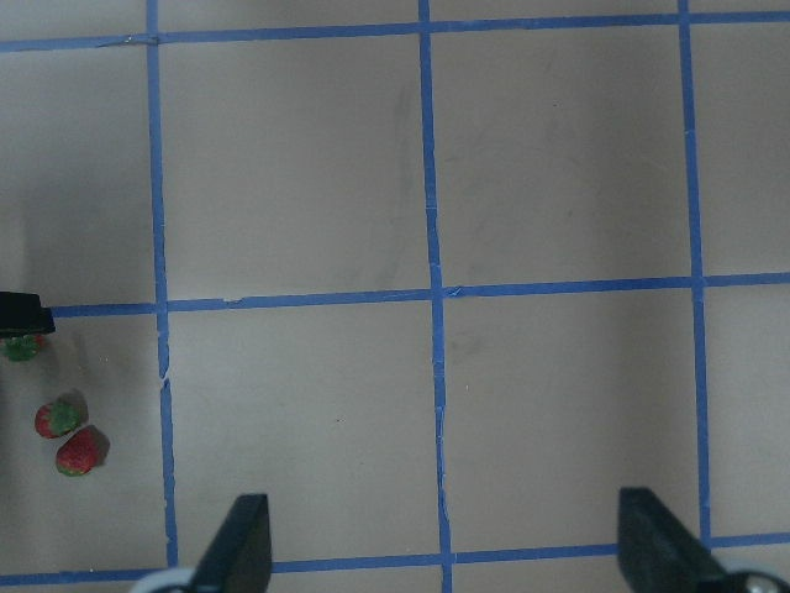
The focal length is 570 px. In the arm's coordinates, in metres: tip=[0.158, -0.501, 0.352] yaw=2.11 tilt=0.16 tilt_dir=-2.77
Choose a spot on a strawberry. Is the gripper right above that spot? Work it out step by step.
Strawberry: at (58, 416)
Where the gripper would land: (404, 385)
Gap right in the picture ≈ -0.293 m
Gap up in the picture ≈ -0.018 m
Picture right, in the arm's axes = (cos(yaw), sin(yaw)) = (cos(2.11), sin(2.11)) = (-0.513, 0.858)
Picture up, in the arm's axes = (-sin(yaw), cos(yaw)) = (-0.858, -0.513)
Move = gap right × picture right + gap up × picture up = -0.293 × (-0.513, 0.858) + (-0.018) × (-0.858, -0.513) = (0.166, -0.242) m
Goal = tip + move = (0.158, -0.501) + (0.166, -0.242) = (0.324, -0.743) m
Distance to move = √(0.166² + (-0.242)²) = 0.293 m
Lined up (within 0.02 m)? 0.293 ≥ 0.02, so no
